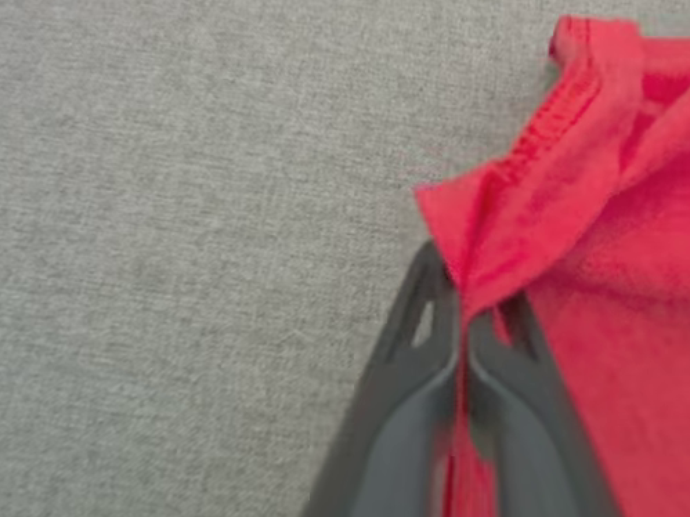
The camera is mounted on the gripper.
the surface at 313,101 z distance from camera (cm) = 18.4
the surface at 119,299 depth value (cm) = 16.4
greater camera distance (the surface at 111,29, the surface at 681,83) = surface at 111,29
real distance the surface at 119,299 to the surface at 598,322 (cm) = 11.1
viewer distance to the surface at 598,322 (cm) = 15.2
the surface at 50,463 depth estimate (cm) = 15.0
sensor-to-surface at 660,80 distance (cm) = 16.3
